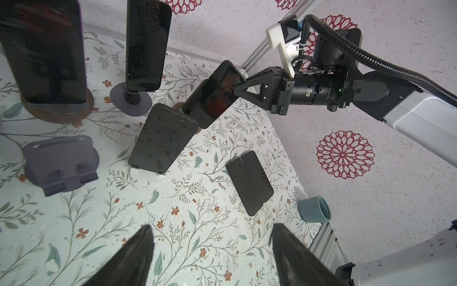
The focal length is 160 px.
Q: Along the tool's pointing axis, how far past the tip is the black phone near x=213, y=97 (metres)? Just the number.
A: 0.283
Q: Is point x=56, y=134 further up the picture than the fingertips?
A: yes
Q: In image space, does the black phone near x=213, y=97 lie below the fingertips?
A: no
